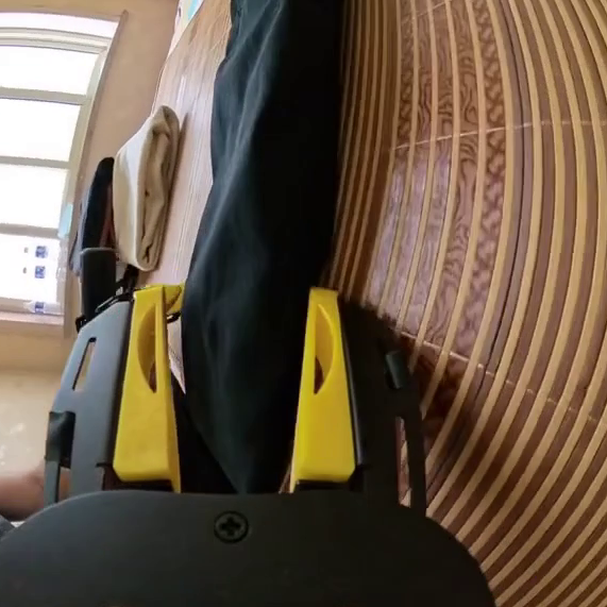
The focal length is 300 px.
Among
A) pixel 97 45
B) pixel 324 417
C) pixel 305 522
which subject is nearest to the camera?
pixel 305 522

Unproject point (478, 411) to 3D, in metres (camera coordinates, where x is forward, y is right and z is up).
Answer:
(0.083, 0.056, -0.033)

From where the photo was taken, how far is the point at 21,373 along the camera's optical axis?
1287 millimetres

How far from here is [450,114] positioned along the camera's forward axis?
95mm

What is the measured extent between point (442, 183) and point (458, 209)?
1.2 centimetres

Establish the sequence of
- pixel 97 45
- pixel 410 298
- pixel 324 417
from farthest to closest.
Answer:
pixel 97 45 → pixel 410 298 → pixel 324 417

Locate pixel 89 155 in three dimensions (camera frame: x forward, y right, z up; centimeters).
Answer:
(123.7, -114.8, 84.4)

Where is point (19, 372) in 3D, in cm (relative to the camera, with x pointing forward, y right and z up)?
(128.5, -177.7, -47.4)

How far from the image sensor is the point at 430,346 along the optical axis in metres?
0.102

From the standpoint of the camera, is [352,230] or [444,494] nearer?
[444,494]

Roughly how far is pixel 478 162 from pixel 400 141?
0.039 metres

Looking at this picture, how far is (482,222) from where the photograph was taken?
8.9 centimetres

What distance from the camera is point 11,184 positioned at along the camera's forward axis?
111.3cm

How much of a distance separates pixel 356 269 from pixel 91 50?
2.332 metres

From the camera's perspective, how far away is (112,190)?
0.699 meters

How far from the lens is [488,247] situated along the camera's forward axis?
0.285ft

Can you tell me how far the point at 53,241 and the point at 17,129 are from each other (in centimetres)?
81.4

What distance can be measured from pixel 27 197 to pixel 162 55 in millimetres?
1213

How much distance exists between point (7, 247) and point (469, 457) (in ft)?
7.016

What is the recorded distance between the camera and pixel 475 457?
0.265 feet

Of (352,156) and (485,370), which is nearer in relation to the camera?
(485,370)

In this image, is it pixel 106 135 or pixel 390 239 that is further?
pixel 106 135

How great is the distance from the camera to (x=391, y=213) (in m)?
0.119
